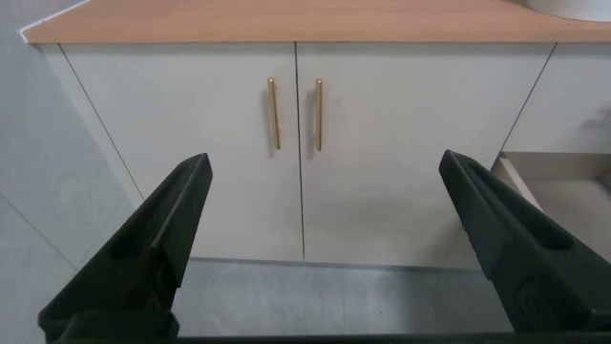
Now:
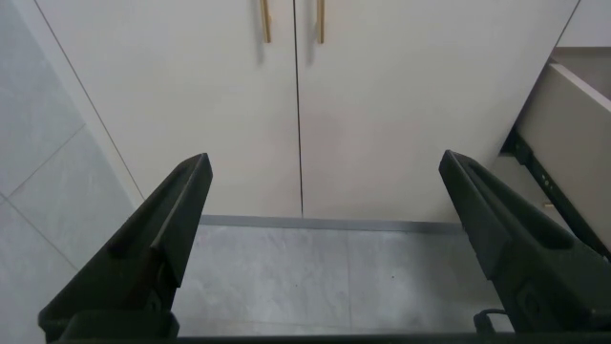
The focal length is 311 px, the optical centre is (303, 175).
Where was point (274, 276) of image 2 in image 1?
[280, 311]
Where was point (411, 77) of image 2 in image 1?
[391, 168]
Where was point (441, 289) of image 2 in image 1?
[422, 323]
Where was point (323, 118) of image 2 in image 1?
[321, 193]
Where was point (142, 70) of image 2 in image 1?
[176, 159]
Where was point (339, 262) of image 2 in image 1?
[335, 298]
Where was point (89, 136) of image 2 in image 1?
[128, 202]
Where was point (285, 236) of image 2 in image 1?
[289, 273]
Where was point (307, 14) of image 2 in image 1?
[309, 128]
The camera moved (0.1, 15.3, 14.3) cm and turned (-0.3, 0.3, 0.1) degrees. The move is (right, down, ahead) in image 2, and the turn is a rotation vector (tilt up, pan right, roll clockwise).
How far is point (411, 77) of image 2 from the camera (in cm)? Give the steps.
Match in image 1: (391, 168)
Lens distortion: small
Corrected for the turn = (391, 168) rotated by (0.3, -0.3, -0.1) degrees = (389, 166)
Shift in y = 166 − 77 = 89 px
Pixels from centre = 166 − 175 = -9 px
Depth = (focal length × move down − pixels from centre × move ahead) ÷ shift = (311 × 15.3 − (-9) × 14.3) ÷ 89 = (4758.3 − (-128.7)) ÷ 89 = 4887 ÷ 89 = 54.9 cm
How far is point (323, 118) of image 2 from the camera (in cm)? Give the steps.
Match in image 1: (321, 193)
Lens distortion: small
Corrected for the turn = (321, 193) rotated by (0.3, -0.3, -0.1) degrees = (319, 191)
Shift in y = 191 − 118 = 73 px
Pixels from centre = 191 − 175 = 16 px
Depth = (focal length × move down − pixels from centre × move ahead) ÷ shift = (311 × 15.3 − 16 × 14.3) ÷ 73 = (4758.3 − 228.8) ÷ 73 = 4529.5 ÷ 73 = 62.0 cm
